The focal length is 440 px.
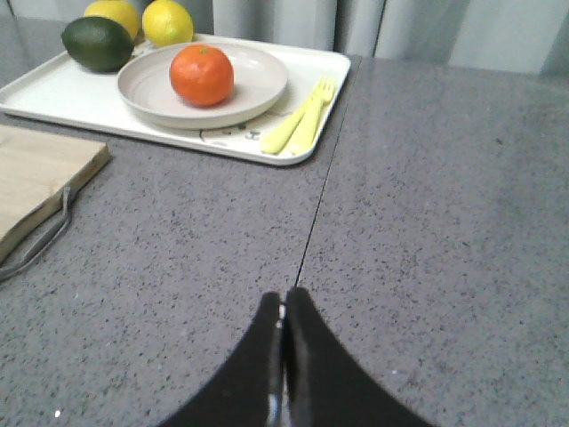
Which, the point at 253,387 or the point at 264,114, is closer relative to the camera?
the point at 253,387

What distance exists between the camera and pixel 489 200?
0.400 meters

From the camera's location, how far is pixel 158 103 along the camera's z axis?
1.722ft

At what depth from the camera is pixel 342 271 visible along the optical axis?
0.332 metres

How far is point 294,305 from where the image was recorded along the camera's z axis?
0.102m

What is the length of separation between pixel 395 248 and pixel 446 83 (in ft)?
1.092

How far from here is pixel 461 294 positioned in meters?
0.317

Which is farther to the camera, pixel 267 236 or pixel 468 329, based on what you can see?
pixel 267 236

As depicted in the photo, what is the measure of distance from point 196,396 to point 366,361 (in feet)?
0.744

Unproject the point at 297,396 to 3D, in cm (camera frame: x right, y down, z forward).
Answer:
(0.2, 3.0, 6.9)

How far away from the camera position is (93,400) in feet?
0.837

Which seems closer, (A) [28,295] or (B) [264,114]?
(A) [28,295]

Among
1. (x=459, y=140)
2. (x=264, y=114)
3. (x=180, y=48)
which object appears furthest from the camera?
(x=180, y=48)

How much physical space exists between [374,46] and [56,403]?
0.594 meters

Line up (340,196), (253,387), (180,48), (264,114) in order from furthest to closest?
(180,48)
(264,114)
(340,196)
(253,387)

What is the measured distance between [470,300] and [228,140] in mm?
280

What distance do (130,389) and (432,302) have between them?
0.206 metres

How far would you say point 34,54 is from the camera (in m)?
0.633

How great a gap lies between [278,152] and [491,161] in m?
0.216

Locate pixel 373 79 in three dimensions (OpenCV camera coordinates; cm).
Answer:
(12.4, -16.7, 59.4)

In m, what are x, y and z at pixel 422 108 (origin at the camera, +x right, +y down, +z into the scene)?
(0.171, -0.115, 0.534)

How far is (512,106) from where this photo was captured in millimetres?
540

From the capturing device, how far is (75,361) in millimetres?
273
